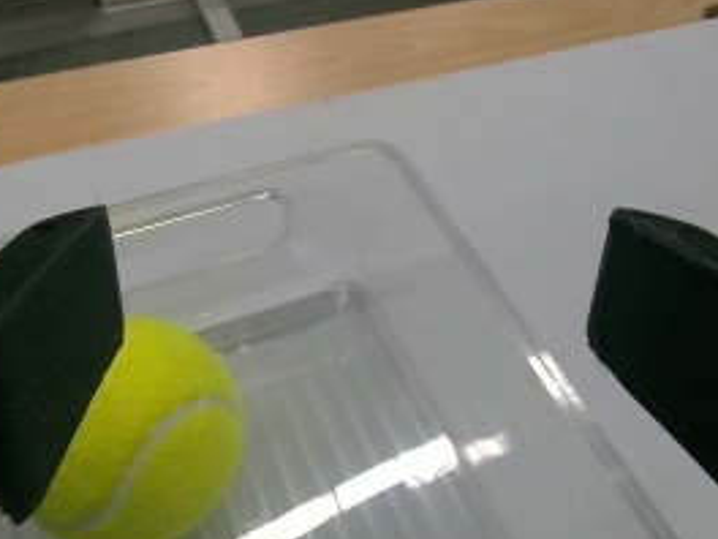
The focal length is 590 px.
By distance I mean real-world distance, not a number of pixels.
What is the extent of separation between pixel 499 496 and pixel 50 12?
5.671ft

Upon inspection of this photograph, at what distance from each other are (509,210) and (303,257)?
10.4 centimetres

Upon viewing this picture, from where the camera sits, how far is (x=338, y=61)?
0.390 metres

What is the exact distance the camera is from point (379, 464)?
20.6 centimetres

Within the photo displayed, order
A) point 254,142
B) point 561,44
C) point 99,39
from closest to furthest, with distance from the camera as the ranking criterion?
point 254,142, point 561,44, point 99,39

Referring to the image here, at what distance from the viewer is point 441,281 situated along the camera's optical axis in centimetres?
25.7

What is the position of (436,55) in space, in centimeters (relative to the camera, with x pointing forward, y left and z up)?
(40.6, -5.1, 14.3)

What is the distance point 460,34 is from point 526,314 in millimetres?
251

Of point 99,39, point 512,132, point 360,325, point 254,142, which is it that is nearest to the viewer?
point 360,325

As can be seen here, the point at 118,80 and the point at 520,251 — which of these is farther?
the point at 118,80

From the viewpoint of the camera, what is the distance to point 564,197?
0.299 m

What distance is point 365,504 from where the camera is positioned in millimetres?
197

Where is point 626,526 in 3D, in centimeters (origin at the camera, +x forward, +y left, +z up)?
(20.3, -9.1, -8.8)

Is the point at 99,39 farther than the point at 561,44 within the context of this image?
Yes

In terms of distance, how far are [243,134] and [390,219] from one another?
9.0cm

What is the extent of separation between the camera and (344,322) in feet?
0.787

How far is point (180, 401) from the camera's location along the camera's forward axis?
0.491 ft

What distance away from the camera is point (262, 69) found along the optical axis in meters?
0.377

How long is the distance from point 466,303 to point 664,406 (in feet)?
0.544

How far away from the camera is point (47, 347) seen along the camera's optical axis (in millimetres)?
74

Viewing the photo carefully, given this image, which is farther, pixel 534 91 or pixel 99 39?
pixel 99 39

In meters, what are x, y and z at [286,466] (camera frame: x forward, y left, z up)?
(0.202, 0.025, -0.069)

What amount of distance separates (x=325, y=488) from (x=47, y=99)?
0.927 ft
